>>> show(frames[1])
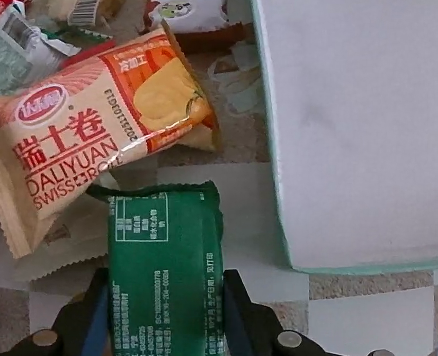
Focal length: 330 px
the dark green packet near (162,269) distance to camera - 105mm
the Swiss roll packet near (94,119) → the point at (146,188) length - 31mm
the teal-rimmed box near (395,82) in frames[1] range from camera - 152mm
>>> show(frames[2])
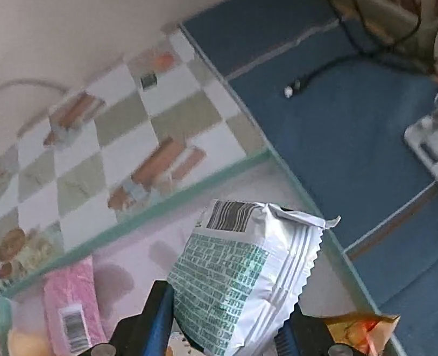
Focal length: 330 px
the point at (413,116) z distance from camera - 258mm
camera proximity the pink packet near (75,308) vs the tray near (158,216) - the pink packet
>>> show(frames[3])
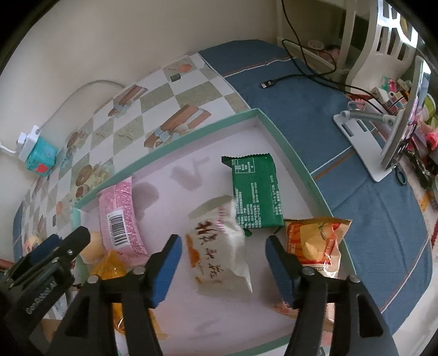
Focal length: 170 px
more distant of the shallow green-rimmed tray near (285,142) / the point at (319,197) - the shallow green-rimmed tray near (285,142)
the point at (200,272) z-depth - 136mm
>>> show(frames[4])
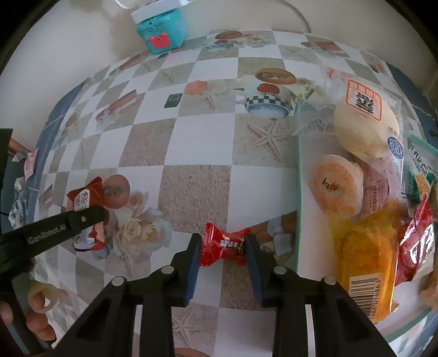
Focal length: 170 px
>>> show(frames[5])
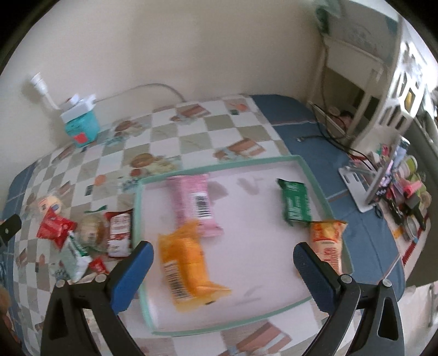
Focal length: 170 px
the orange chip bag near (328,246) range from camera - 183mm
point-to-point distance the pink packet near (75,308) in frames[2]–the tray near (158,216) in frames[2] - 100mm
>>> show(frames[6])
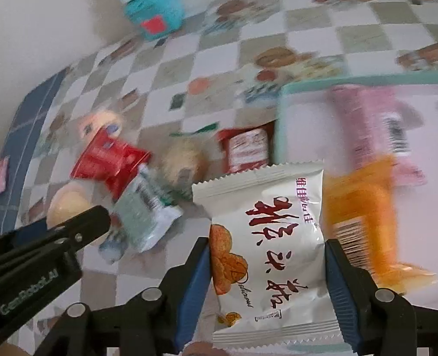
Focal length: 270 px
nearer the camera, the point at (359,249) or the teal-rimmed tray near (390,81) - the point at (359,249)
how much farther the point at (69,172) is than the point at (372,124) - 191mm
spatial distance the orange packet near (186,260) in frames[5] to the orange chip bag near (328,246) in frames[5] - 182mm
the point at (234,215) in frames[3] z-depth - 137mm
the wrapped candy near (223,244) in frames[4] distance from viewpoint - 111mm
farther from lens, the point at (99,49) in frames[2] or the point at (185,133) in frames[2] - the point at (99,49) in frames[2]
